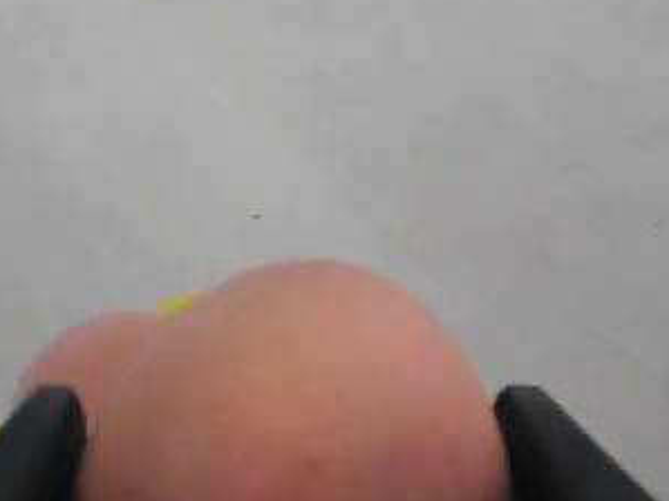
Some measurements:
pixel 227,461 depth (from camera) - 9cm
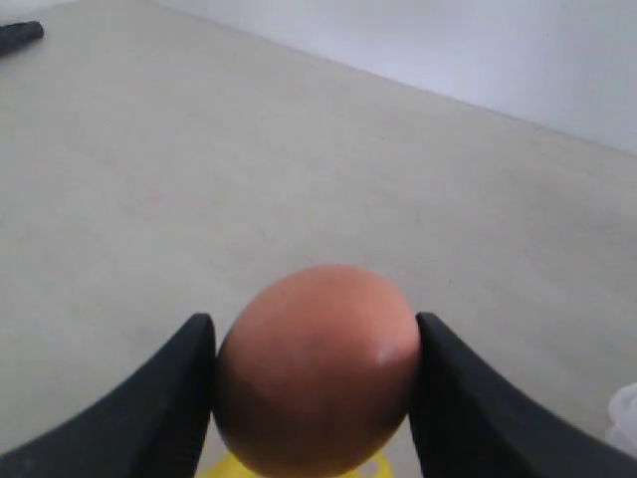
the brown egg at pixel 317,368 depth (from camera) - 9cm
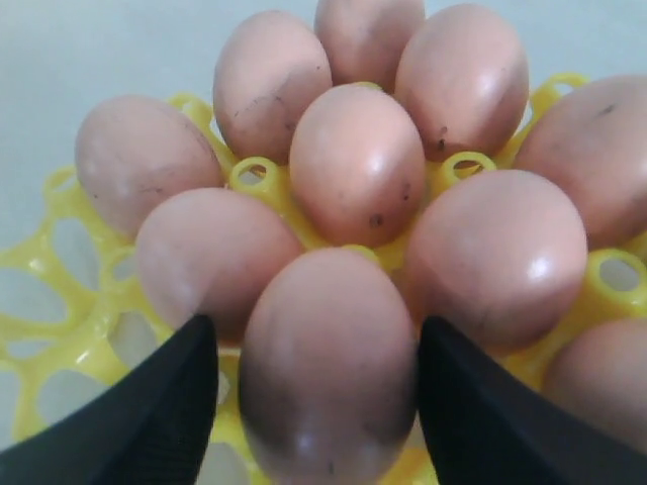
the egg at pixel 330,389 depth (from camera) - 9cm
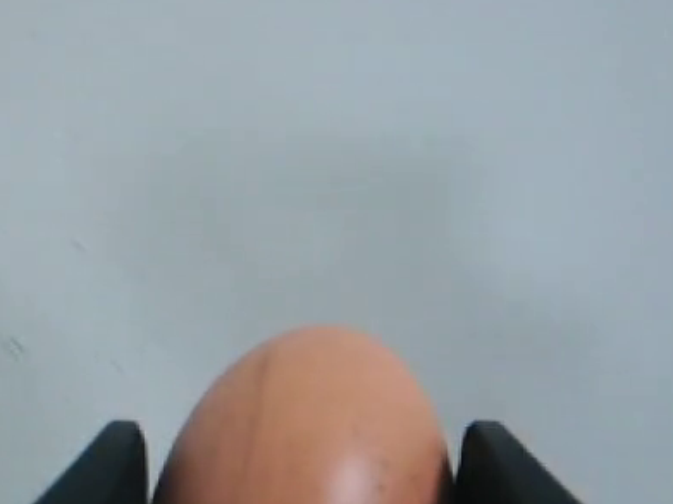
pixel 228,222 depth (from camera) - 39cm
